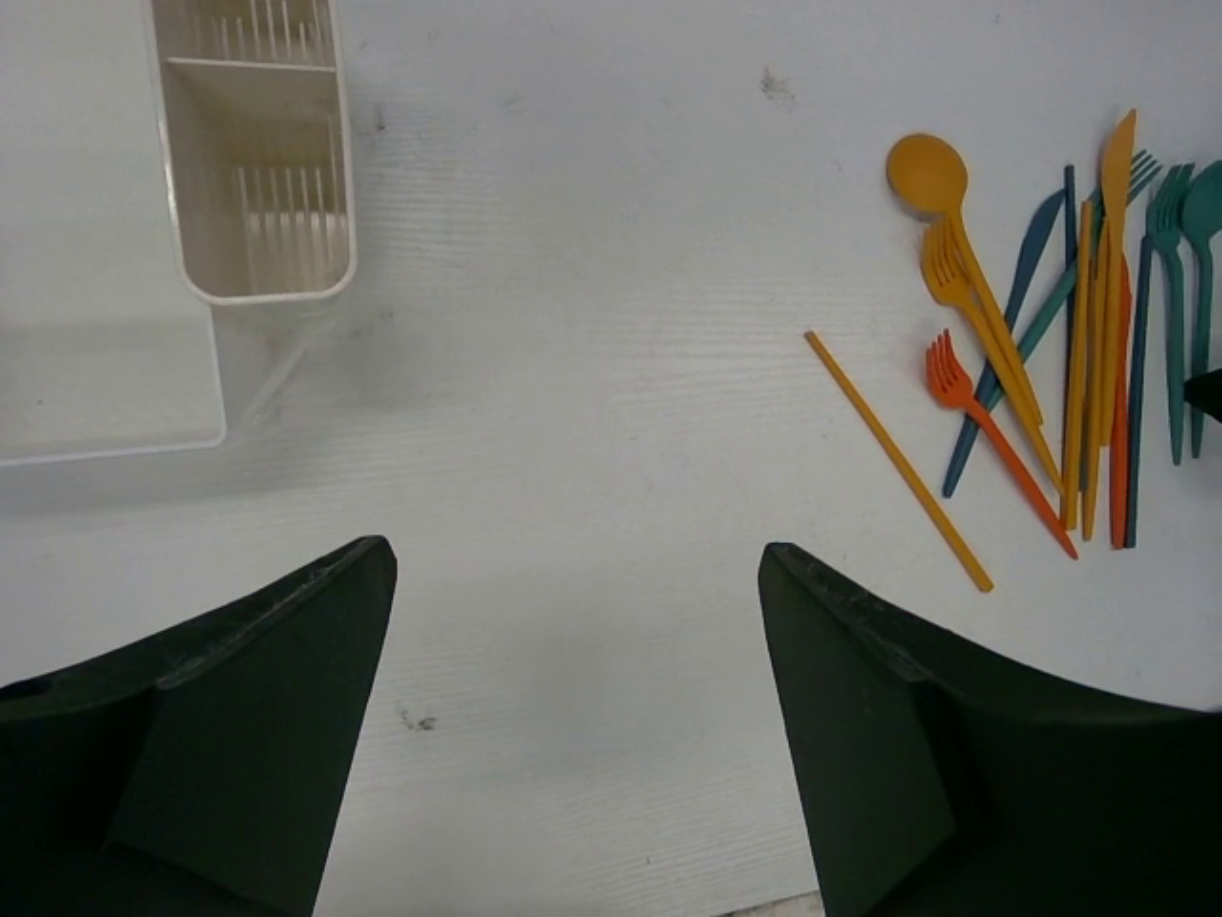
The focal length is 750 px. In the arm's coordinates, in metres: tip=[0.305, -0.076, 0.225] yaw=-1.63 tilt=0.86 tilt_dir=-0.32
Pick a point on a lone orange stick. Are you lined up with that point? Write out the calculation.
Lone orange stick: at (898, 459)
Spot straight below the gripper: (466, 482)
Gap right in the image ≈ 0.231 m
Gap up in the image ≈ 0.009 m
Image right, in the arm's axes = (cos(yaw), sin(yaw)) = (cos(-1.63), sin(-1.63)) = (-0.059, -0.998)
Image up, in the arm's axes = (-sin(yaw), cos(yaw)) = (0.998, -0.059)
Move = gap right × image right + gap up × image up = 0.231 × (-0.059, -0.998) + 0.009 × (0.998, -0.059) = (-0.005, -0.231) m
Goal = tip + move = (0.305, -0.076) + (-0.005, -0.231) = (0.300, -0.307) m
Distance to move = √((-0.005)² + (-0.231)²) = 0.231 m
Lined up (within 0.02 m)? 0.231 ≥ 0.02, so no
